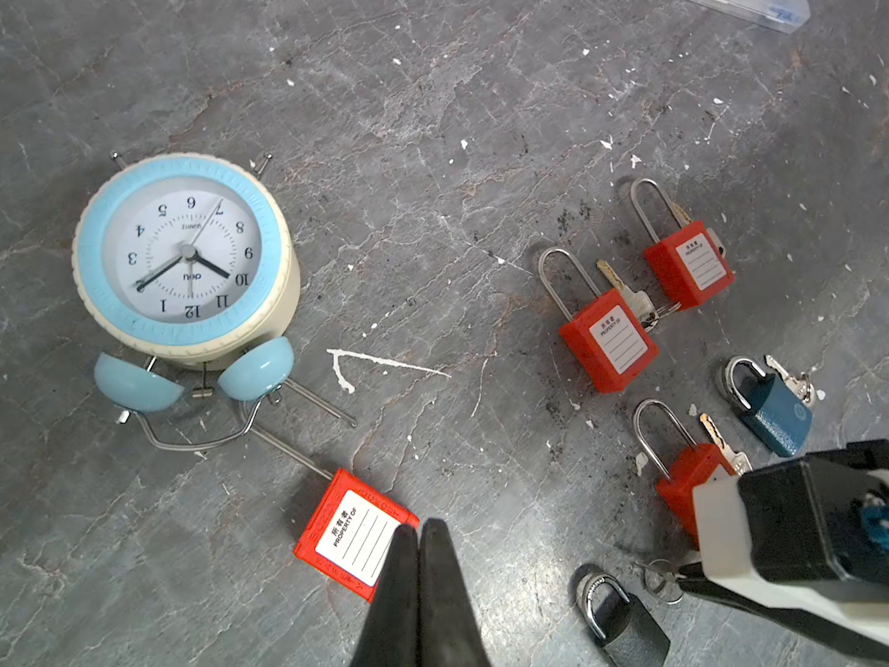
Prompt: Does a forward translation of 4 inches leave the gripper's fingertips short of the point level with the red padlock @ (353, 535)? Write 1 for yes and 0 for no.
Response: 0

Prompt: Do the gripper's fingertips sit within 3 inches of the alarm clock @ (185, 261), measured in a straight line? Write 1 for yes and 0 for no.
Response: 0

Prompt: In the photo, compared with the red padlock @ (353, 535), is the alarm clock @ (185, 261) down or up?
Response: Up.

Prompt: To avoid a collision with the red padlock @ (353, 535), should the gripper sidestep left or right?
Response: Right.

